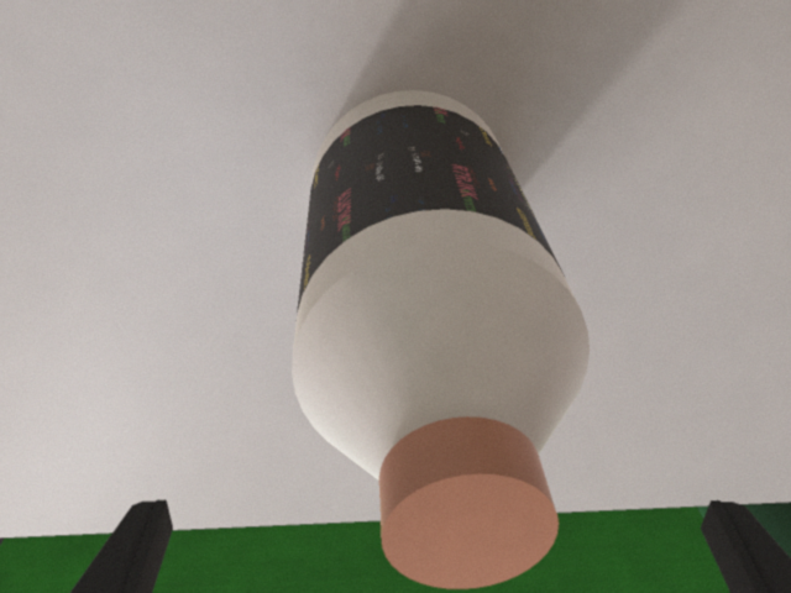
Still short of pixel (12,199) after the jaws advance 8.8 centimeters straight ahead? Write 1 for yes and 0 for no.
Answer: 1
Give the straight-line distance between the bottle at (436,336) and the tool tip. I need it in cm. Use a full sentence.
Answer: The gap between the jaw tips and the bottle at (436,336) is about 3.2 centimeters.
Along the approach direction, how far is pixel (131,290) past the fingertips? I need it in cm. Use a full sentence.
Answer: To be level with pixel (131,290), the gripper must still advance 12.9 centimeters.
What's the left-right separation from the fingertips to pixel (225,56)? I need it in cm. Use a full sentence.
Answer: The side-to-side move that centers the gripper on pixel (225,56) is 5.8 centimeters to the left.
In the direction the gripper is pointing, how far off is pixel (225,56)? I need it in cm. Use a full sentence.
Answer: In the pointing direction, the distance still to close between the jaws and pixel (225,56) is 12.9 centimeters.
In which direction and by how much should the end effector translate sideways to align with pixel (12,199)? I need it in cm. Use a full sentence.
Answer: The left-right offset of pixel (12,199) with respect to the end effector is 13.4 centimeters to the left.
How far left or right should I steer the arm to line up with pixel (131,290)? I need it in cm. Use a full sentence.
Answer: With respect to the gripper tips, the lateral displacement of pixel (131,290) is 10.3 centimeters to the left.
